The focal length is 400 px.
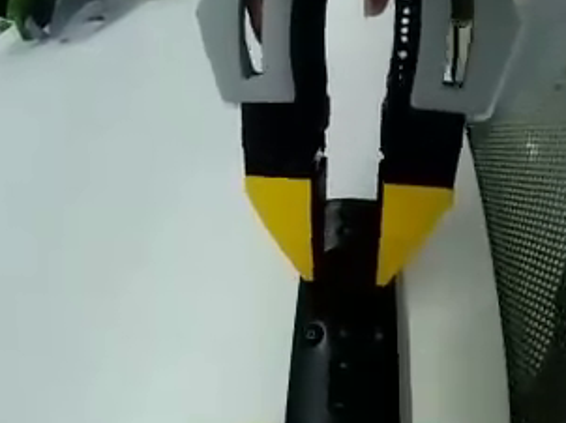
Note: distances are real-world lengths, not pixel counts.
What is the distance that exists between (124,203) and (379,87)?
18.9cm

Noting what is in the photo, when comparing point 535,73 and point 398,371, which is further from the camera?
point 535,73

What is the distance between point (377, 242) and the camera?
12.3 cm

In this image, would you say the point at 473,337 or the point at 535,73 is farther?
the point at 535,73

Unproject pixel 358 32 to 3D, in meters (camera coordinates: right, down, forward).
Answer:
(0.067, -0.174, 0.349)

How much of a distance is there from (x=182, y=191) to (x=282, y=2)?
14.1cm

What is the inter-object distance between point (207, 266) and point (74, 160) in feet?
0.51

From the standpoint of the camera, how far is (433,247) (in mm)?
168

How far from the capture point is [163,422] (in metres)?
0.13

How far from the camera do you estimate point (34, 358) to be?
0.497ft

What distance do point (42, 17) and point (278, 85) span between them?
24.36 inches

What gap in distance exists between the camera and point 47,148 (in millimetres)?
275

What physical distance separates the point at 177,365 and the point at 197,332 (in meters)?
0.02

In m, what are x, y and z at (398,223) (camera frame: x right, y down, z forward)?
(0.035, 0.004, 0.117)

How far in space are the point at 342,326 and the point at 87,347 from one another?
11.3 centimetres

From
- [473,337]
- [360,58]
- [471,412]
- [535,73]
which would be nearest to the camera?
[471,412]

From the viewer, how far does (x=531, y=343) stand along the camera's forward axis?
0.466 ft

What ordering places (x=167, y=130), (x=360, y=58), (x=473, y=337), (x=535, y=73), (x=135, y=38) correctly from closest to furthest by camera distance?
(x=473, y=337) < (x=535, y=73) < (x=167, y=130) < (x=360, y=58) < (x=135, y=38)

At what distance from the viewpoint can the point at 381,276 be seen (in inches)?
5.20

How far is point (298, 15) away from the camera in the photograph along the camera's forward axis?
94 millimetres

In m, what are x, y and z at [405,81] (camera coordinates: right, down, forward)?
(0.032, -0.035, 0.098)

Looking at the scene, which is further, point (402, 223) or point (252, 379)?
point (252, 379)

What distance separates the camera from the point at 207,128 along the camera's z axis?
0.26 m
